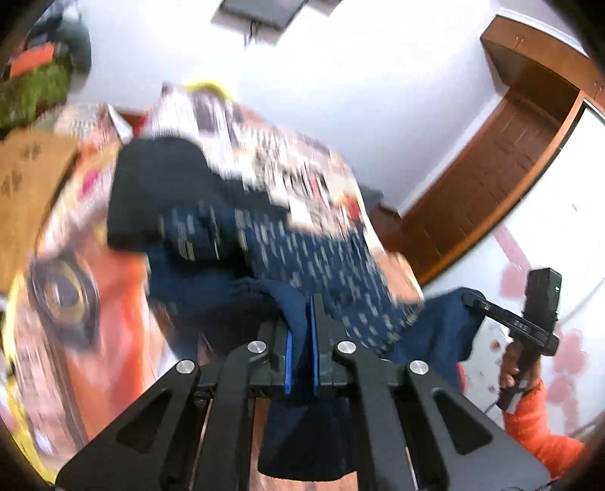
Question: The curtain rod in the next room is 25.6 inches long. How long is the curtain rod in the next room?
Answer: The curtain rod in the next room is 25.6 inches long.

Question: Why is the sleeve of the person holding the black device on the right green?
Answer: The sleeve isn't green; it is bright orange.

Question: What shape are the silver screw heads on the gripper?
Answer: Round

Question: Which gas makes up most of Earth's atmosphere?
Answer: Nitrogen

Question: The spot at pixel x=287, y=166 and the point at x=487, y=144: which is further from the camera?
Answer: The point at x=487, y=144

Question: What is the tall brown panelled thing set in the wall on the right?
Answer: It is a wooden door.

